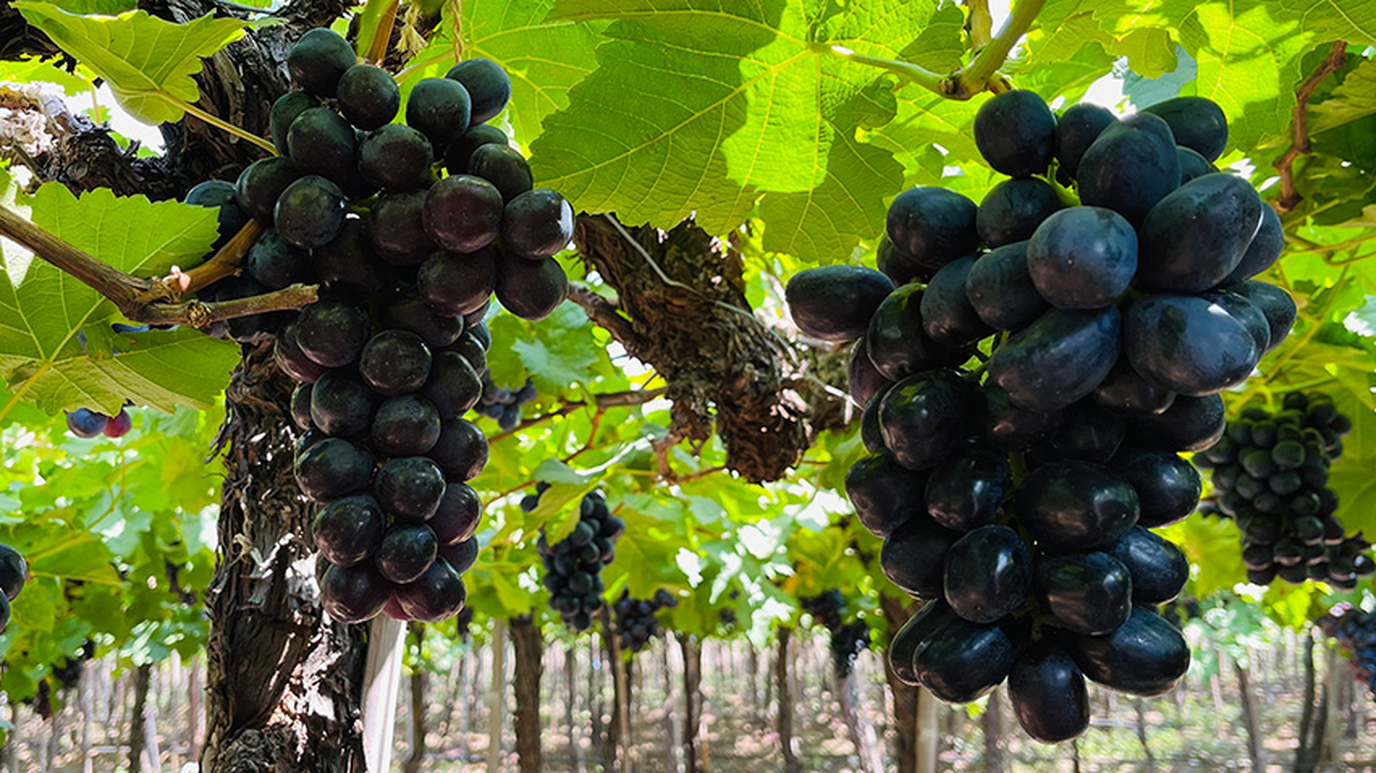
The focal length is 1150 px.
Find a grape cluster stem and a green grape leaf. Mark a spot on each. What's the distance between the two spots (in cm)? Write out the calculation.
Grape cluster stem: at (1300, 126), depth ≈ 57.3 cm
Green grape leaf: at (63, 309), depth ≈ 51.9 cm
Difference across the image ≈ 60.1 cm
Depth difference = 57.3 - 51.9 = 5.4 cm
Distance = sqrt(difference across the image^2 + depth difference^2) = sqrt(60.1^2 + 5.4^2) = 60.3 cm
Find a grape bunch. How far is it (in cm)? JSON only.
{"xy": [1053, 393], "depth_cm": 36.3}
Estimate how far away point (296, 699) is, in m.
0.660
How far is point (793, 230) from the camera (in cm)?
55.7
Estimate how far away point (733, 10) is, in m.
0.473
